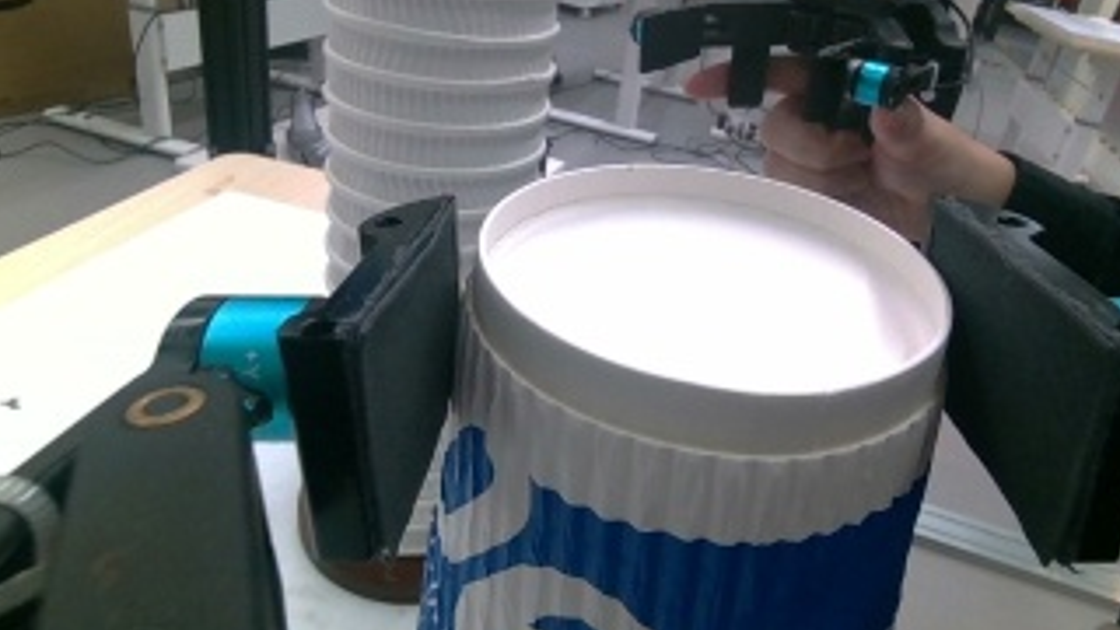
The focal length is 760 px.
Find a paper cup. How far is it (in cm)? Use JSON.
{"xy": [698, 397], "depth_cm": 7.1}
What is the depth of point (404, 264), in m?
0.082
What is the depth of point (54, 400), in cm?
38.4
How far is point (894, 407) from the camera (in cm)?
7.8
